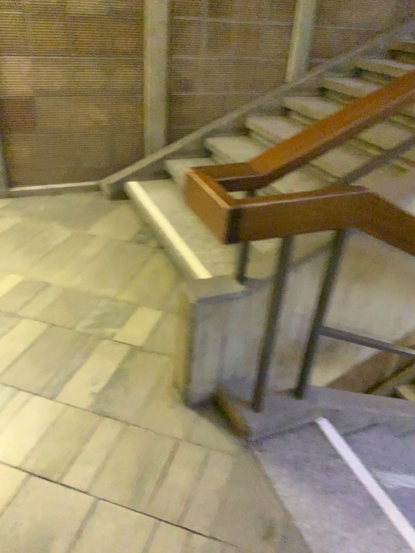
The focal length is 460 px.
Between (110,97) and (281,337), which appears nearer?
(281,337)

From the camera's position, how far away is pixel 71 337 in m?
2.12

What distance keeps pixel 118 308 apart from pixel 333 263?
1169 millimetres

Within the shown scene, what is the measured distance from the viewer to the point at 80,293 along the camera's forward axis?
7.94ft

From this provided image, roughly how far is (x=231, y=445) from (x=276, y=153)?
40.7 inches

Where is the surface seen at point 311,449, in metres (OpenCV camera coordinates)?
(0.38, 0.65, 1.67)

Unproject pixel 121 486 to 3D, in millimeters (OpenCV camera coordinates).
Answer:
(-277, 698, 1498)

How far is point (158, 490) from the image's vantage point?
1493 millimetres

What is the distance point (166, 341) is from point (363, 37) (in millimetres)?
3185

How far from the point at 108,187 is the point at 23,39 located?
1118 millimetres

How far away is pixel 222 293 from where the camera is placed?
1616mm

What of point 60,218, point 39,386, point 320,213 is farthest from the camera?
point 60,218

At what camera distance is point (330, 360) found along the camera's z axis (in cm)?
203

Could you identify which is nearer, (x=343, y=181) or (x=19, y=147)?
(x=343, y=181)

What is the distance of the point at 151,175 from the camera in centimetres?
361

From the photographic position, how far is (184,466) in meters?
1.58

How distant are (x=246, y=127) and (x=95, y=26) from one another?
1.29 m

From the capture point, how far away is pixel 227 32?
3.44m

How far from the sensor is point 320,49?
3.78 metres

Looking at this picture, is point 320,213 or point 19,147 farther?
point 19,147

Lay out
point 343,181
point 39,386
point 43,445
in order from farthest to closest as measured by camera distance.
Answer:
1. point 39,386
2. point 343,181
3. point 43,445

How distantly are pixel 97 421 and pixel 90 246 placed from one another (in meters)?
1.38

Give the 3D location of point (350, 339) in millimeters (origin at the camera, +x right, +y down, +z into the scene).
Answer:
(588, 282, 1897)
